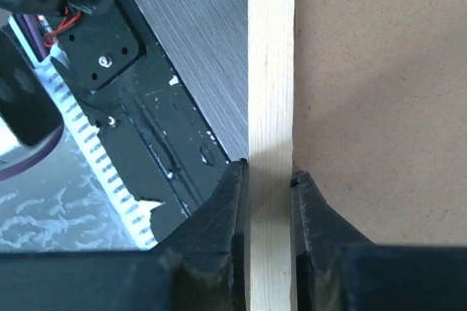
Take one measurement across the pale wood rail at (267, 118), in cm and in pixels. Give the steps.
True size ≈ 1.4 cm
Opposite edges: (248, 118), (293, 118)
Apparent size = 293 - 248 = 45 px
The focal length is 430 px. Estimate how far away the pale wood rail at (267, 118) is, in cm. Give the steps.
Depth = focal length * true size / apparent size = 430 * 1.4 / 45 = 13.4 cm
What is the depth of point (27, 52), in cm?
40.2
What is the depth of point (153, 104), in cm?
36.6
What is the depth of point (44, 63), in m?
0.394
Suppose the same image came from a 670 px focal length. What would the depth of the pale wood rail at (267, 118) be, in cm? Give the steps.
Depth = focal length * true size / apparent size = 670 * 1.4 / 45 = 20.8 cm
